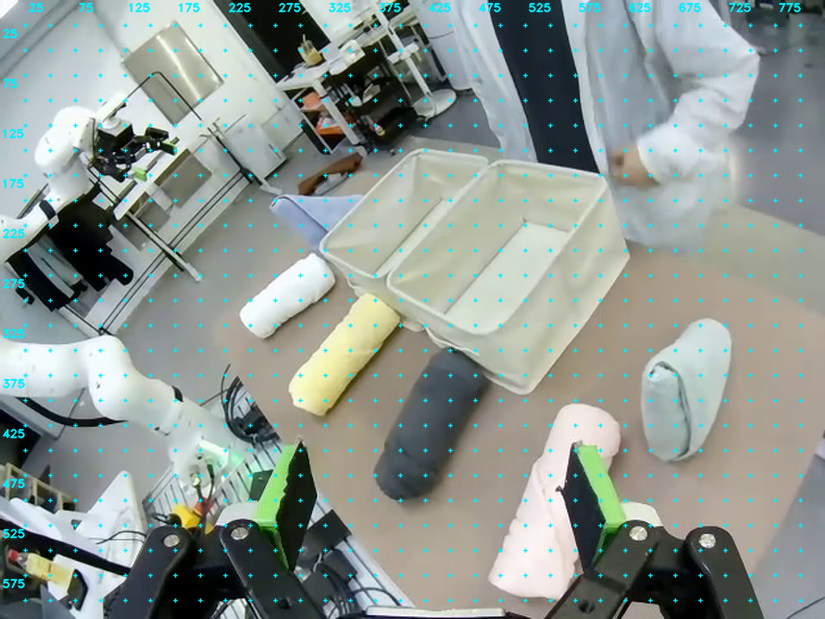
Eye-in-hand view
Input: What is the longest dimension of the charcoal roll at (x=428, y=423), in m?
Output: 0.207
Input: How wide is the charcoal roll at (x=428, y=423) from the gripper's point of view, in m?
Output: 0.085
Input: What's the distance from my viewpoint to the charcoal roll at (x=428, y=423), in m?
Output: 0.579
